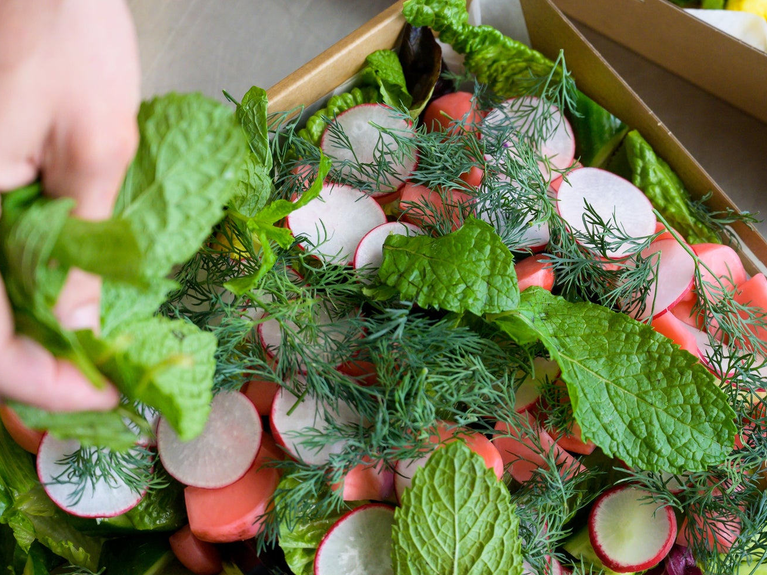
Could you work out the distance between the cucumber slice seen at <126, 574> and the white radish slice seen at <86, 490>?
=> 36 millimeters.
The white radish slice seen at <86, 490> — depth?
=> 344 millimeters.
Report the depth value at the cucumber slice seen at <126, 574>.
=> 362 millimeters.
